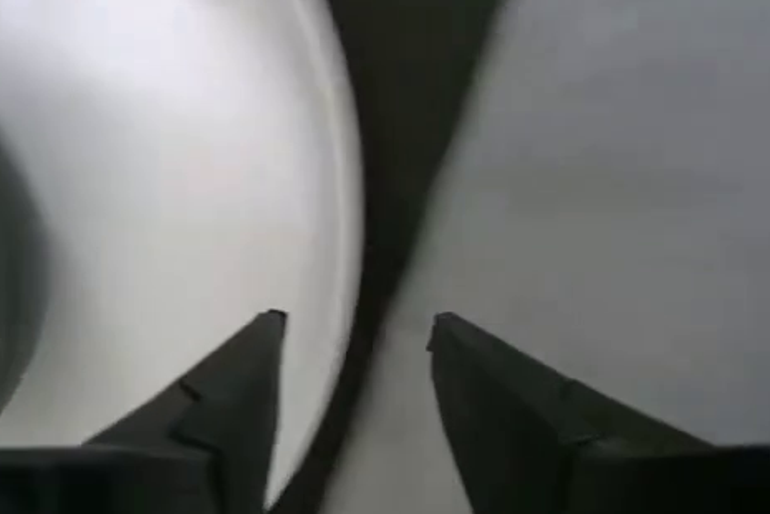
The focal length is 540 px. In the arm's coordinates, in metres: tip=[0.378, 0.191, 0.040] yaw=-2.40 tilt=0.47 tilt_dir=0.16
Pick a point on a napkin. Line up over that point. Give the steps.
Napkin: at (651, 169)
Where the gripper would land: (414, 305)
Error right in the image ≈ 0.054 m
Error up in the image ≈ 0.036 m
Image right, in the arm's axes = (cos(yaw), sin(yaw)) = (cos(-2.40), sin(-2.40)) = (-0.737, -0.675)
Image up, in the arm's axes = (-sin(yaw), cos(yaw)) = (0.675, -0.737)
Move = error right × image right + error up × image up = 0.054 × (-0.737, -0.675) + 0.036 × (0.675, -0.737) = (-0.015, -0.063) m
Target = tip + move = (0.378, 0.191) + (-0.015, -0.063) = (0.363, 0.128) m
Distance to move = √((-0.015)² + (-0.063)²) = 0.065 m
Lined up before the move (within 0.02 m)? 0.065 ≥ 0.02, so no
